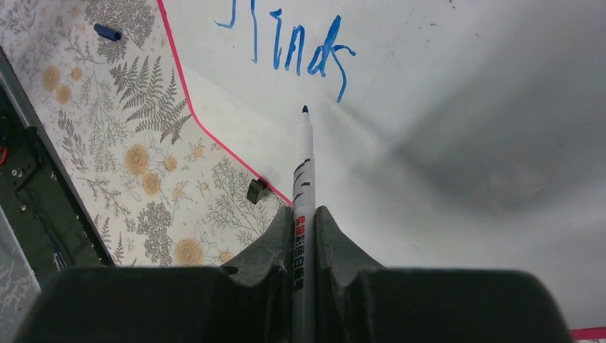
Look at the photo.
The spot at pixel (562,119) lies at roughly 10 centimeters from the camera.
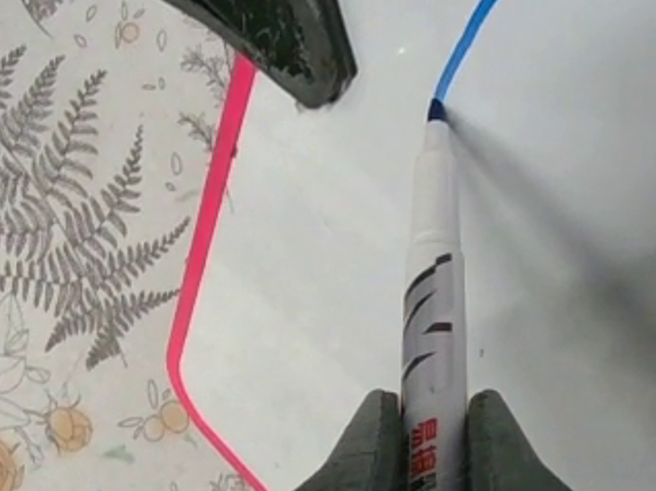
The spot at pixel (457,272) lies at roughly 14 centimeters from the camera.
